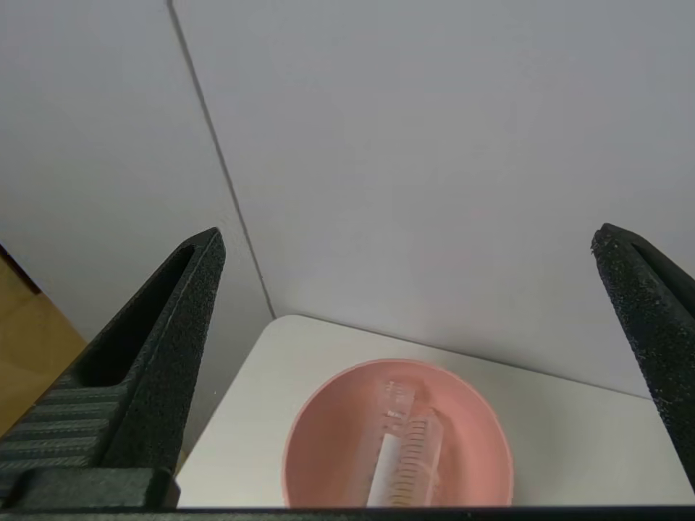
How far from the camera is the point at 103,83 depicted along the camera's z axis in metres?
0.36

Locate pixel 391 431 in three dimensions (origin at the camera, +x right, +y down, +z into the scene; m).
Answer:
(0.033, 0.127, 0.345)

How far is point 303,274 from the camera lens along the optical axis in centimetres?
44.0

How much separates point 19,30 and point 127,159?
0.370 ft

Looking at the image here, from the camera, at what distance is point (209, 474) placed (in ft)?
1.27

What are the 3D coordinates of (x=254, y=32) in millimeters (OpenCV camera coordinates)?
(-55, -137, 282)

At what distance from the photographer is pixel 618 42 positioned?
214mm

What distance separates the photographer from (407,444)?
13.42 inches

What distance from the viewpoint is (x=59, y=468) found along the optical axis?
0.206 feet

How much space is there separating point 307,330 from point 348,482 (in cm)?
15.8

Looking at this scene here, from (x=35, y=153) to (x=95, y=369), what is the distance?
466 mm

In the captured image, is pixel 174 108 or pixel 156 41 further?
pixel 174 108

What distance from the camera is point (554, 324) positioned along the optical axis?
0.36 m

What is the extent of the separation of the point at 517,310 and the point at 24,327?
164.9 cm

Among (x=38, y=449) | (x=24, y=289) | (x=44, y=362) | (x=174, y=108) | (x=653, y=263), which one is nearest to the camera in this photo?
(x=38, y=449)

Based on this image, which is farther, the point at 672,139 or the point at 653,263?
the point at 672,139

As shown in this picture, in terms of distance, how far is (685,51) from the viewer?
206 millimetres

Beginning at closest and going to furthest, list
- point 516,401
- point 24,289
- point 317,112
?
point 317,112
point 516,401
point 24,289

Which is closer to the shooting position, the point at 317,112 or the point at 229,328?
the point at 317,112

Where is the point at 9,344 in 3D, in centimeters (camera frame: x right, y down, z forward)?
(-103.8, 26.0, 148.6)

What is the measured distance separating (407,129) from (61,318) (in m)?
1.59

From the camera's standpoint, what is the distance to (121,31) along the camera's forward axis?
31.7cm

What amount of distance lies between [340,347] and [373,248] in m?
0.12
